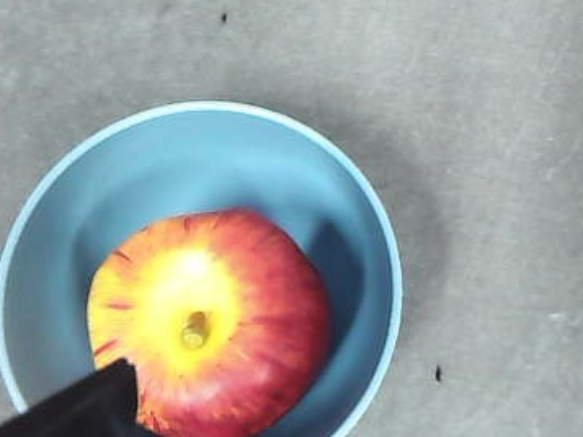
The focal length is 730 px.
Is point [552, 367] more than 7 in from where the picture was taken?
Yes.
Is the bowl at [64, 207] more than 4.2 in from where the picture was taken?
Yes.
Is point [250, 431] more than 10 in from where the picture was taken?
No.
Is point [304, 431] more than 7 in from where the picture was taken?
Yes.
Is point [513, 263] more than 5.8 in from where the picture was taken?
Yes.
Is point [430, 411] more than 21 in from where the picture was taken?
No.
